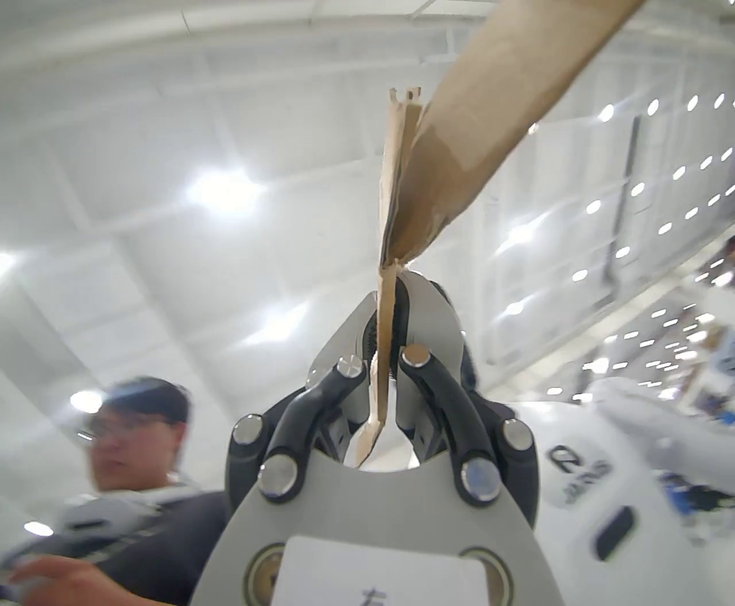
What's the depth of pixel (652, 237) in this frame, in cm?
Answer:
About 547.9 centimeters from the camera.
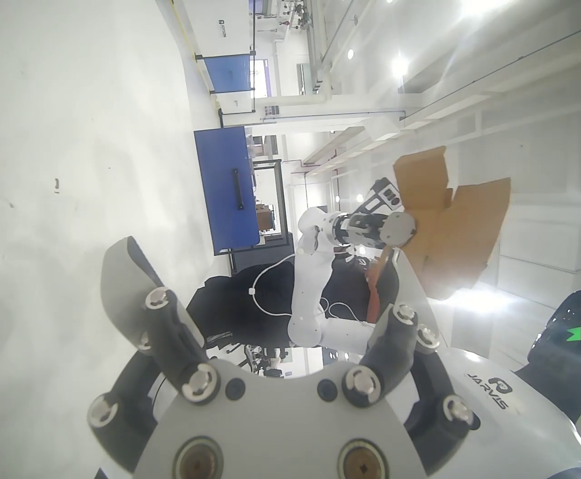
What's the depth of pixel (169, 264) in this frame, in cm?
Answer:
About 34.0 centimeters from the camera.
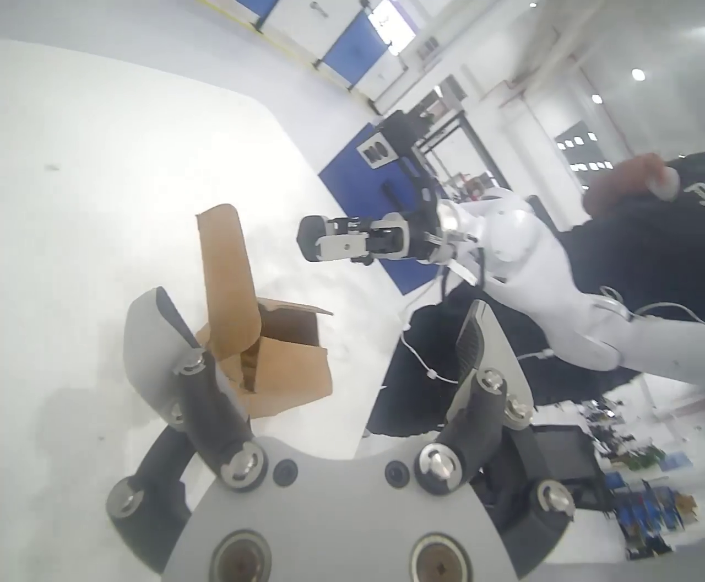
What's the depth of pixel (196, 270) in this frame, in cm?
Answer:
About 27.5 centimeters from the camera.
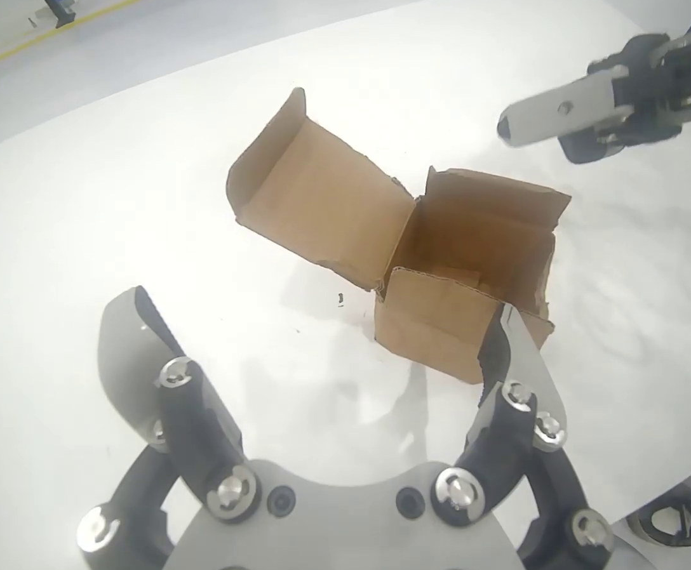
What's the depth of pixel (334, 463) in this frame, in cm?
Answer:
About 20.1 centimeters from the camera.
